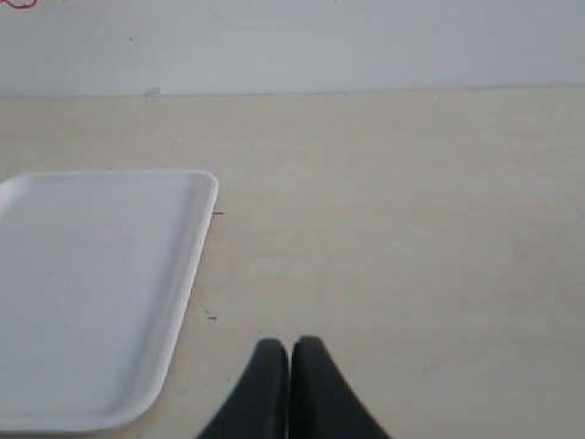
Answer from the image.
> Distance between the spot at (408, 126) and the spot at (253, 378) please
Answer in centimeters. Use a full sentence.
The spot at (408, 126) and the spot at (253, 378) sit about 52.4 centimeters from each other.
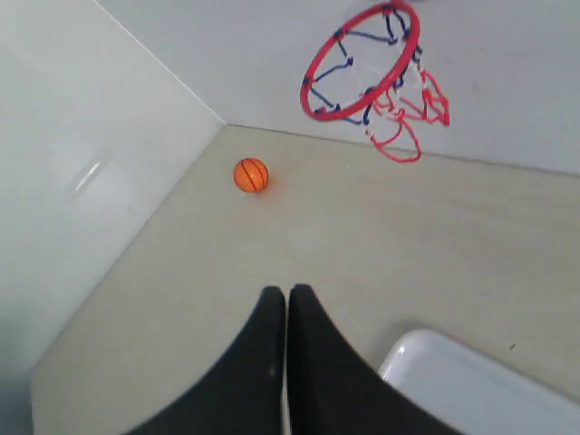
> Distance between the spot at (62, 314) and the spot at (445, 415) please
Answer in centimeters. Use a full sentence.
The spot at (62, 314) and the spot at (445, 415) sit about 85.6 centimeters from each other.
